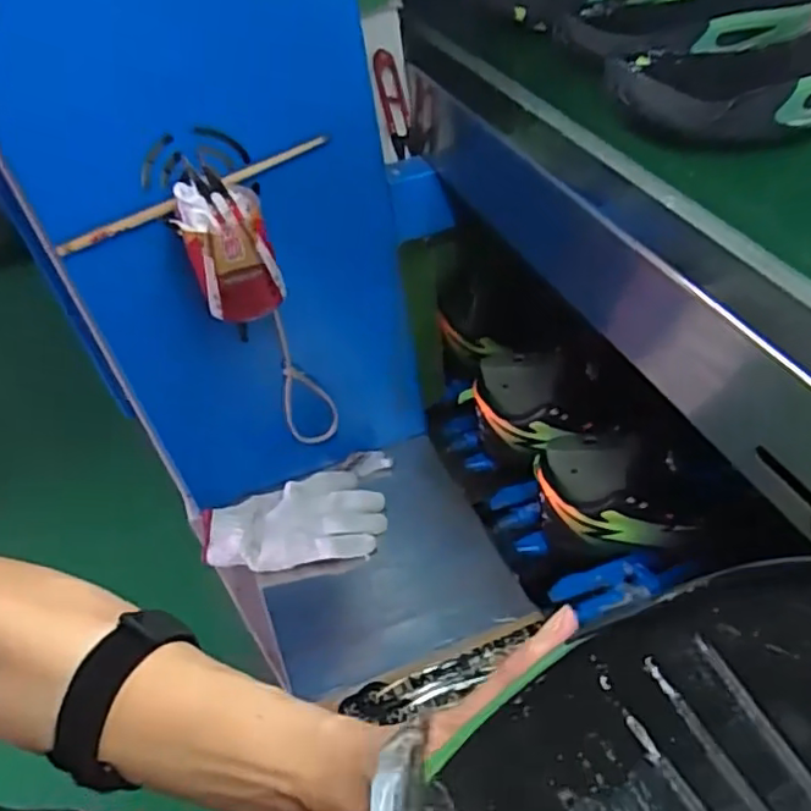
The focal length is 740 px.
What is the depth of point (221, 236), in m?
0.56
